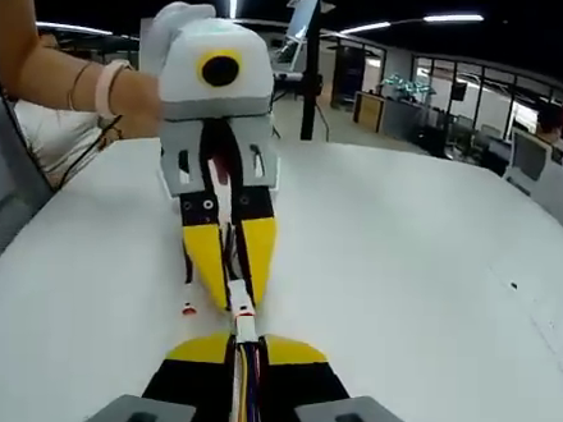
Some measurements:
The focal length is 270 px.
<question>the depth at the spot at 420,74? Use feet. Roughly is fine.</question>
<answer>Estimated at 17 feet.</answer>
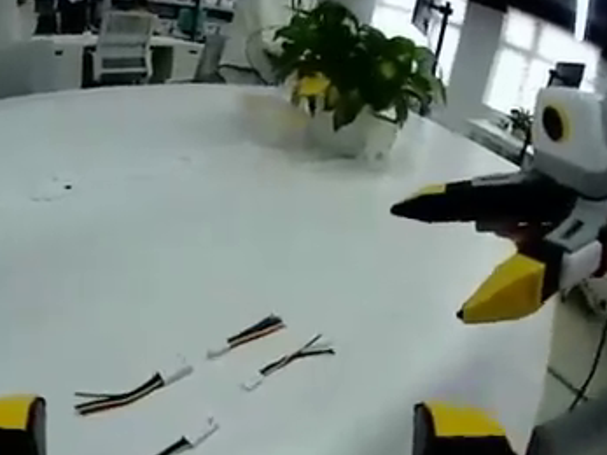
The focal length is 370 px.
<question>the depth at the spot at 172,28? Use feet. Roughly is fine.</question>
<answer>Estimated at 12 feet.</answer>
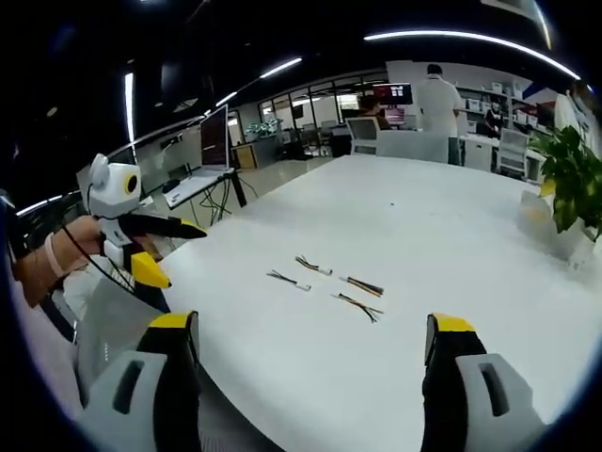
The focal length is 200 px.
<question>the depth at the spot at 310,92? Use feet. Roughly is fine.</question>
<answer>Estimated at 16 feet.</answer>
